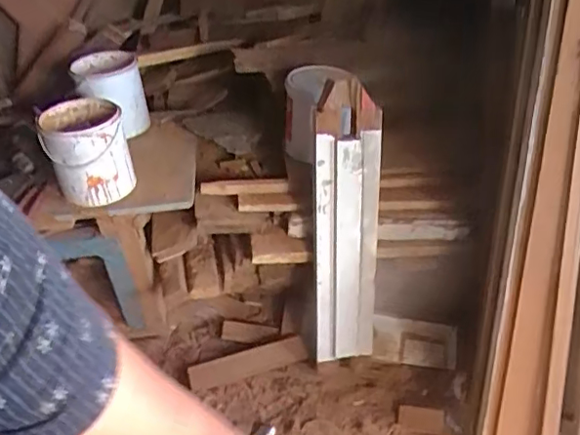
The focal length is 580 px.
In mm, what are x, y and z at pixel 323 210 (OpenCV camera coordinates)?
(80, -17, 1387)

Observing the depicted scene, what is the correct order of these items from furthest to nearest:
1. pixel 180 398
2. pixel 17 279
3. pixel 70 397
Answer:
1. pixel 180 398
2. pixel 70 397
3. pixel 17 279

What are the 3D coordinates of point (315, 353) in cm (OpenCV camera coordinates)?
(7.0, 36.6, 157.3)

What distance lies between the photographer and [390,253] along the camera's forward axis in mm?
1601

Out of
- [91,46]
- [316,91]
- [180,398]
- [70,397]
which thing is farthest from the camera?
[91,46]

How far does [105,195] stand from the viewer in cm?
133.3

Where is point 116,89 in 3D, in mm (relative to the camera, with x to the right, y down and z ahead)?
(-468, -347, 1580)

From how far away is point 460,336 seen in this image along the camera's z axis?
1690 millimetres

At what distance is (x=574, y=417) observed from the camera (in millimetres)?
1477

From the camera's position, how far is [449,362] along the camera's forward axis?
172.5cm

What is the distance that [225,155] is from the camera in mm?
1601

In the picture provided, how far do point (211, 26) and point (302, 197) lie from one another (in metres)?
0.650

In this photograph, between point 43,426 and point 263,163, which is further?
point 263,163

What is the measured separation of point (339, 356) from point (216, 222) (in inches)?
19.94

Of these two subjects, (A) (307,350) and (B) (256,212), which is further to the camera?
(A) (307,350)

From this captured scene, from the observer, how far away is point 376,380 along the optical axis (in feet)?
5.375

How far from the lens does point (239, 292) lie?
66.84 inches

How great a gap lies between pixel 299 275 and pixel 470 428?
1.906 feet

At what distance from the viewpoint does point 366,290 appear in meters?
1.480

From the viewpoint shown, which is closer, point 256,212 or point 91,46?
point 256,212

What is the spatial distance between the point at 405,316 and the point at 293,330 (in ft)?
1.115

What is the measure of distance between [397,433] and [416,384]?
159mm

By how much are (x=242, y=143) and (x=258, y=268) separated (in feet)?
1.098
